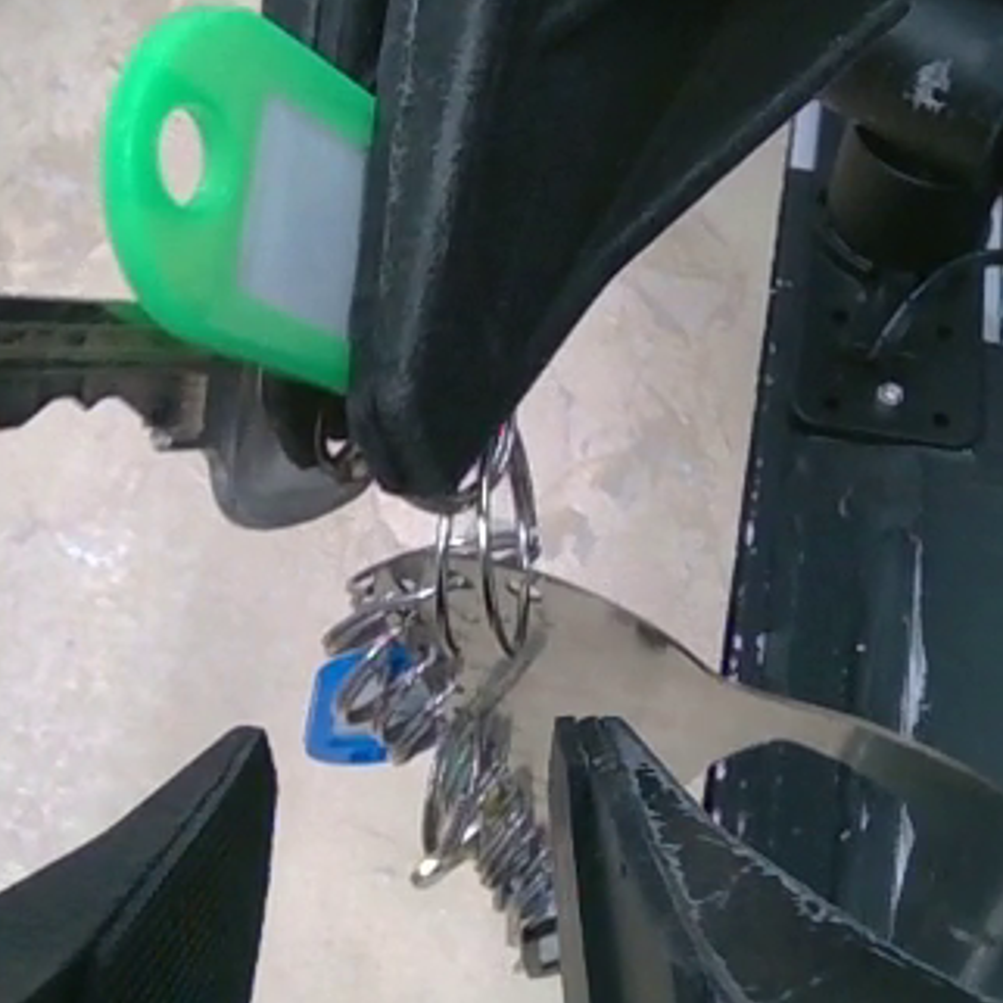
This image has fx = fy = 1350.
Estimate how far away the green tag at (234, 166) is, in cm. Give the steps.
Physical size ≈ 2.3 cm
Opposite edges: (216, 354), (249, 10)
Size in the image = √((249 − 216)² + (354 − 10)²) = 346 px
Depth = focal length × physical size / size in the image = 1350 × 2.3 / 346 = 9.0 cm
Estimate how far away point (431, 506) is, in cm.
11.2
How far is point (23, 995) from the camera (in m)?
0.074
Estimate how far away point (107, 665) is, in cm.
47.0
